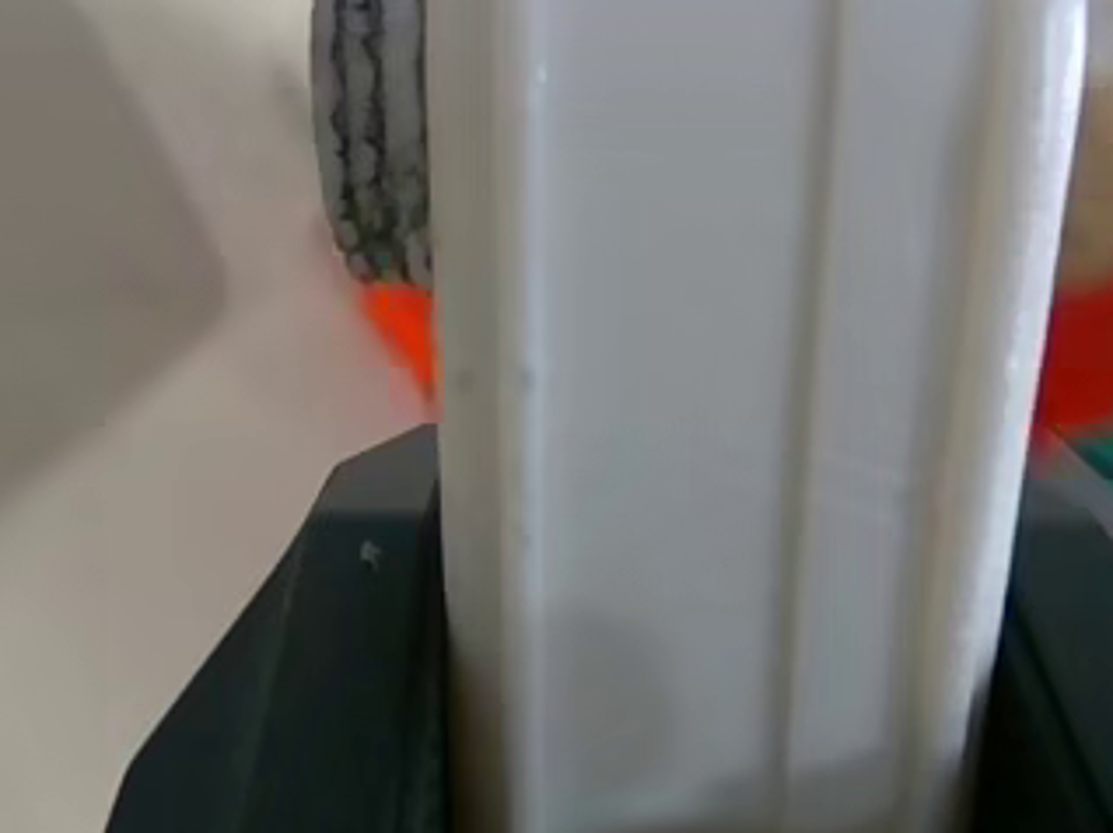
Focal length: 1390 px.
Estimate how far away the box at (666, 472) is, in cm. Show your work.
Actual span: about 2.7 cm
Endpoints: (442, 472), (1020, 472)
Span in pixels = 1020 - 442 = 578 px
Depth = focal length * actual span / span in pixels = 1390 * 2.7 / 578 = 6.5 cm
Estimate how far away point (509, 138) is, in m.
0.064
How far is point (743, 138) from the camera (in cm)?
6.3
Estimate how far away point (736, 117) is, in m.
0.063
